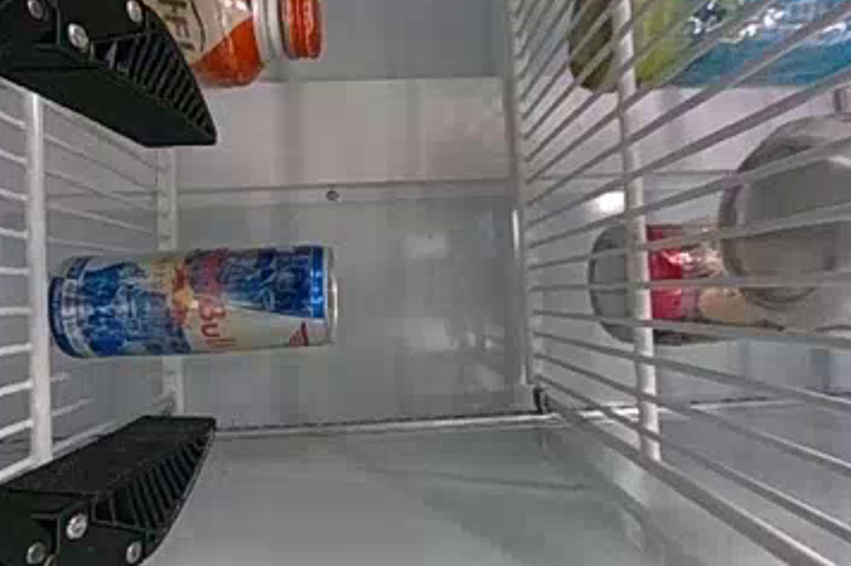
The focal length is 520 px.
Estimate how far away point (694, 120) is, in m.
0.421
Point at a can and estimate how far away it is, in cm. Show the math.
Location: (194, 302)
Edge pixels: (51, 310), (335, 293)
Size in pixels = √((335 − 51)² + (310 − 293)²) = 285 px
True size ≈ 13.1 cm
Depth = focal length × true size / size in pixels = 520 × 13.1 / 285 = 23.9 cm
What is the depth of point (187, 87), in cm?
16.2
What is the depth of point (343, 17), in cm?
42.3
